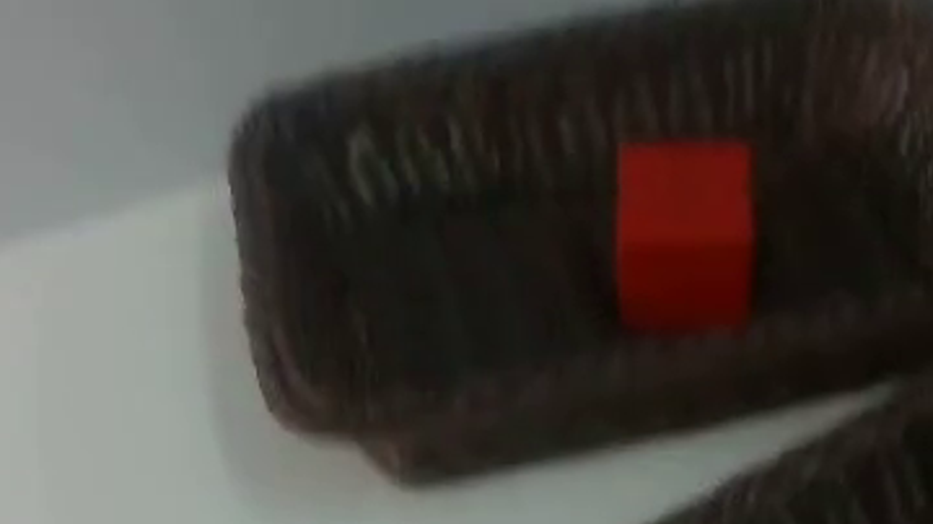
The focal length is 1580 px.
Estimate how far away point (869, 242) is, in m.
0.636
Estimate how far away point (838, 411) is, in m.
0.598
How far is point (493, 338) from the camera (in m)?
0.625
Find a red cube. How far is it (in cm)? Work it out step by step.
Pixel: (685, 193)
Edges: (618, 236), (752, 236)
Size in pixels = 752 - 618 = 134 px
Actual size ≈ 4.8 cm
Depth = focal length * actual size / size in pixels = 1580 * 4.8 / 134 = 56.6 cm
